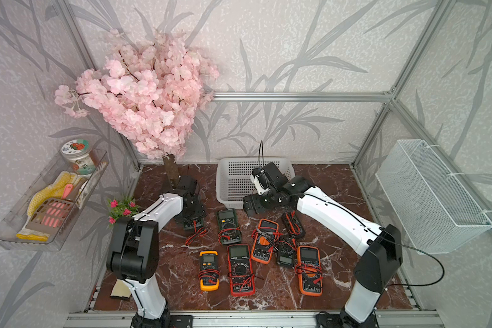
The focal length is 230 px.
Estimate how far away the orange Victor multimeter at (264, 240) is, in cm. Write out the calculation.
Physical size ≈ 17.8 cm
Opposite edges: (258, 261), (270, 219)
Size in pixels = √((270 − 258)² + (261 − 219)²) = 44 px
Depth = focal length × physical size ÷ size in pixels = 230 × 17.8 ÷ 44 = 93.0 cm
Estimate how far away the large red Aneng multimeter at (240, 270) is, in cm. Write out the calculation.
Physical size ≈ 8.5 cm
Opposite edges: (229, 271), (252, 269)
Size in pixels = √((252 − 229)² + (271 − 269)²) = 23 px
Depth = focal length × physical size ÷ size in pixels = 230 × 8.5 ÷ 23 = 85.0 cm
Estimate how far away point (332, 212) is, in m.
0.523
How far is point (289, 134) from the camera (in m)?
1.145
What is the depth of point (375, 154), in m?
1.122
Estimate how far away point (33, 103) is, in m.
0.645
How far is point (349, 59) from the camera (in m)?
0.874
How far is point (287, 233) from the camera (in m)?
0.967
